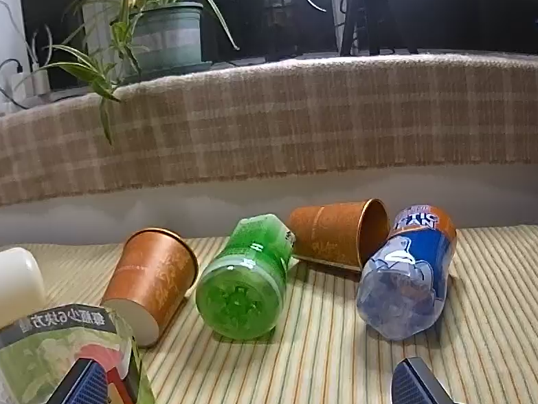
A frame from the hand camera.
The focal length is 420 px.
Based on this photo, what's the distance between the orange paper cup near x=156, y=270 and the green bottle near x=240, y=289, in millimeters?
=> 73 millimeters
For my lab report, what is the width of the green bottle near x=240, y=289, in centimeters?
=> 5.8 centimeters
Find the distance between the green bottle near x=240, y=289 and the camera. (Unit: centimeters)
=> 30.0 centimeters
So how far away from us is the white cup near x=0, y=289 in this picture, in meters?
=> 0.350 meters
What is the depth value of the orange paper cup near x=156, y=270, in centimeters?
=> 32.6 centimeters
